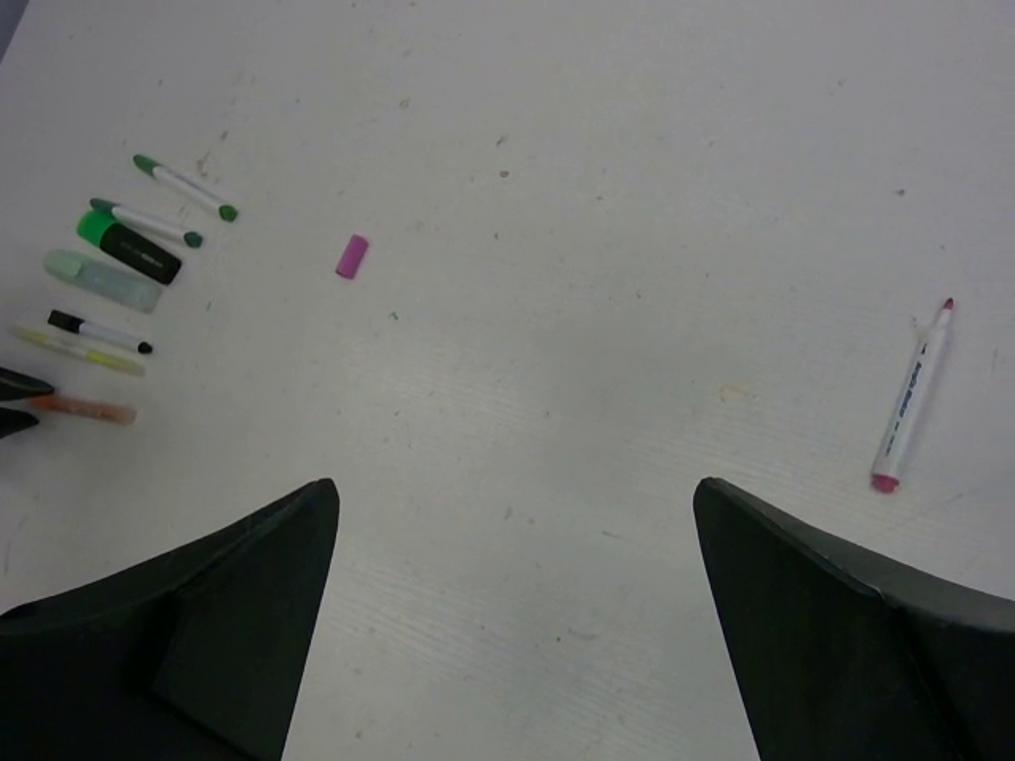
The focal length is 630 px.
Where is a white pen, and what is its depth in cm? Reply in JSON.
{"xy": [925, 365], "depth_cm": 33.4}
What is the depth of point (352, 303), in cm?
44.3
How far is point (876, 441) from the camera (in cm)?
33.5
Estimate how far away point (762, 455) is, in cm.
34.9
